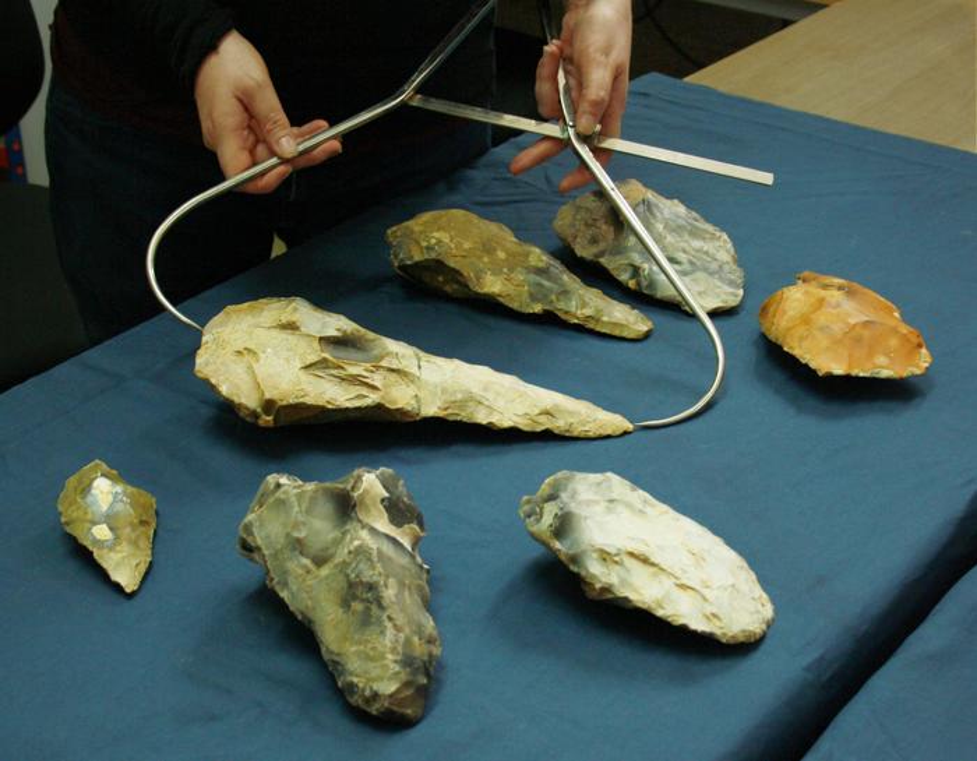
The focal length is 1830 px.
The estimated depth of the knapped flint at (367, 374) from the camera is 1.2 meters.
